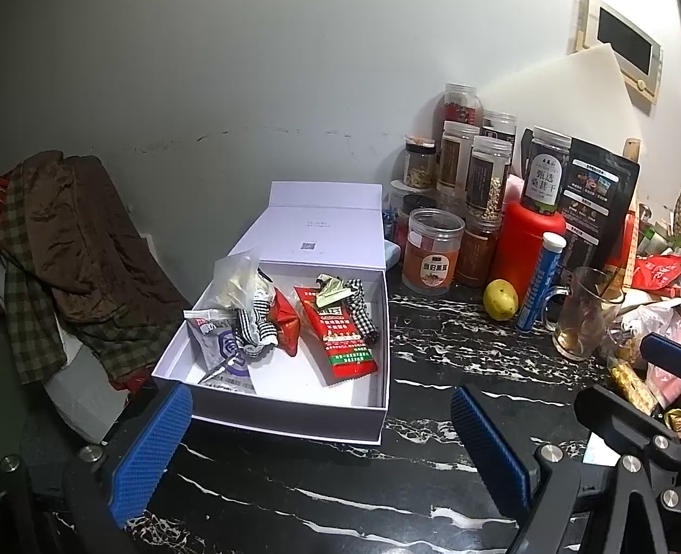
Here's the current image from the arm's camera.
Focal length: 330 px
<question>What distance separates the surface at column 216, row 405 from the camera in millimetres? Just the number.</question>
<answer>275</answer>
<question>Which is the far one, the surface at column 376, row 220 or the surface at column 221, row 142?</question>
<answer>surface at column 221, row 142</answer>
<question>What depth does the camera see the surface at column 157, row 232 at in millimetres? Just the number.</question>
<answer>842</answer>
